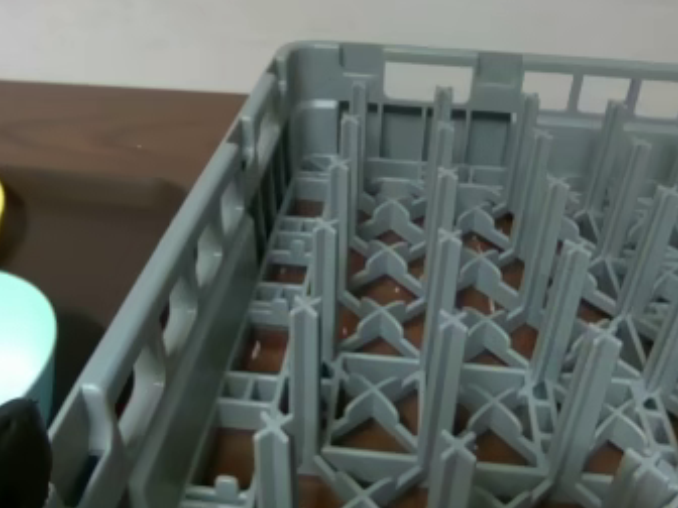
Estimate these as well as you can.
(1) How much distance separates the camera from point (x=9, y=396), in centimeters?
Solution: 31.4 cm.
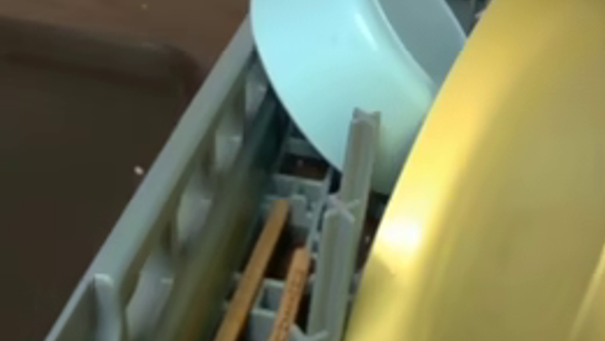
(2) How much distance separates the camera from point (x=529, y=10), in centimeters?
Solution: 24.9 cm.
